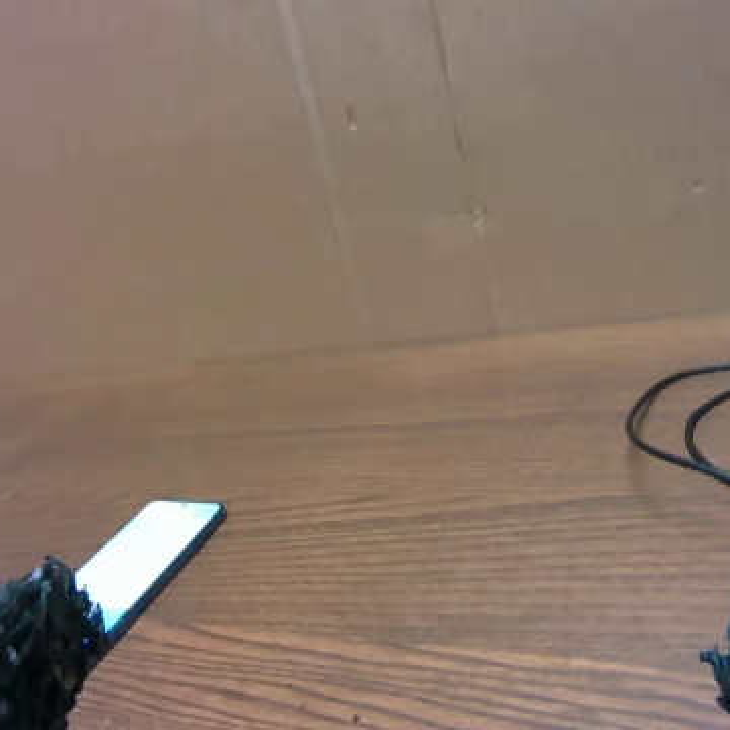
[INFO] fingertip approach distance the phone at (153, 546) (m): 0.287
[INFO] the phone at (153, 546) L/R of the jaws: left
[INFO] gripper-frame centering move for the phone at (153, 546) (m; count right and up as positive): (-0.184, -0.233)
